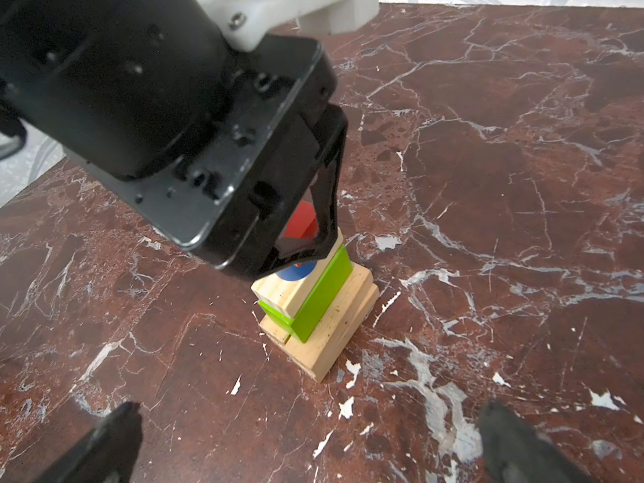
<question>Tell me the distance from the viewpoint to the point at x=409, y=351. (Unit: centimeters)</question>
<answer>About 24 cm from the camera.</answer>
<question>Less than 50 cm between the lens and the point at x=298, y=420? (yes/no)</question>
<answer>yes</answer>
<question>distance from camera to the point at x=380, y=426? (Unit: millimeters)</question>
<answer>Its depth is about 217 mm.</answer>
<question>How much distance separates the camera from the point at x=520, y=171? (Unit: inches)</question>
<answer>Its depth is about 12 in.</answer>
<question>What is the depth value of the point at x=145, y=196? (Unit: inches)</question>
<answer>It's roughly 4 in from the lens.</answer>
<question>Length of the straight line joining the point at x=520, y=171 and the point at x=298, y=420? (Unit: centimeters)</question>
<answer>Straight line: 25 cm.</answer>
